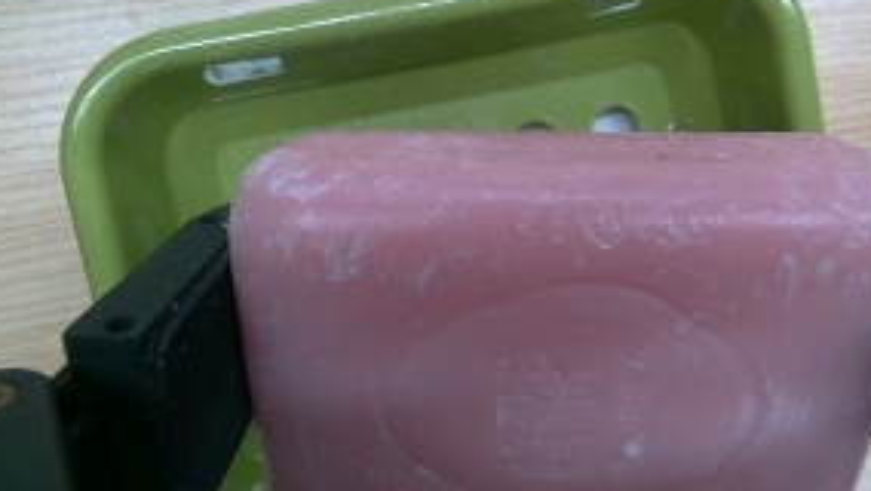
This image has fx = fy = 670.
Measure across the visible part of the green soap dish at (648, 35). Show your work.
True size ≈ 12.6 cm
Edges: (66, 177), (799, 11)
Size in the image = √((799 - 66)² + (177 - 11)²) = 752 px
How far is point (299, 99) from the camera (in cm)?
13.1
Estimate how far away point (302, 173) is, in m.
0.074
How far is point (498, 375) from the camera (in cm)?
7.6
